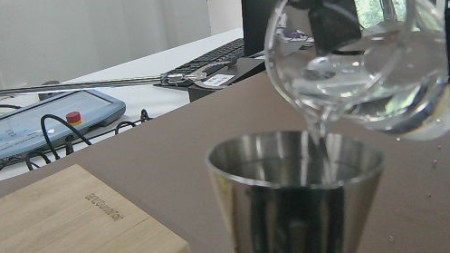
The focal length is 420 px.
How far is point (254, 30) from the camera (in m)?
0.894
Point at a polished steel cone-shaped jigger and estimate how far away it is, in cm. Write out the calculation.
Location: (294, 224)
Opposite edges: (223, 213), (368, 213)
Size in pixels = 368 - 223 = 145 px
True size ≈ 3.5 cm
Depth = focal length · true size / size in pixels = 420 · 3.5 / 145 = 10.1 cm
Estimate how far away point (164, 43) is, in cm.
265.2
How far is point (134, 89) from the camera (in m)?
1.127
